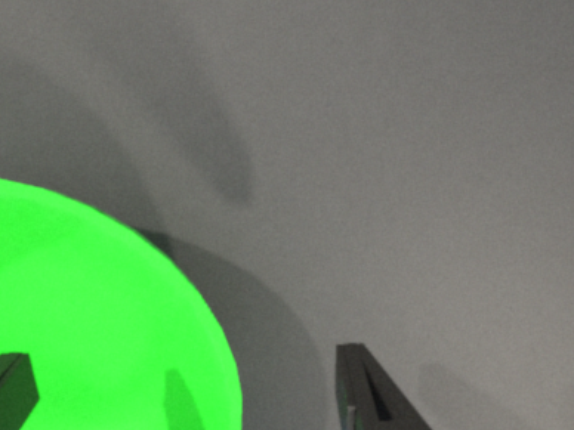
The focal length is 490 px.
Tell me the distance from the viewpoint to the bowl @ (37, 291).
It's about 155 mm away.

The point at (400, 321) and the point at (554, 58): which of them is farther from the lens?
the point at (400, 321)

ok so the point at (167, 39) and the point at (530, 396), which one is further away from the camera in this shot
Probably the point at (530, 396).

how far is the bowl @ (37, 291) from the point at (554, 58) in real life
~168 mm

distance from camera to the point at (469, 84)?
It's 136 mm away.

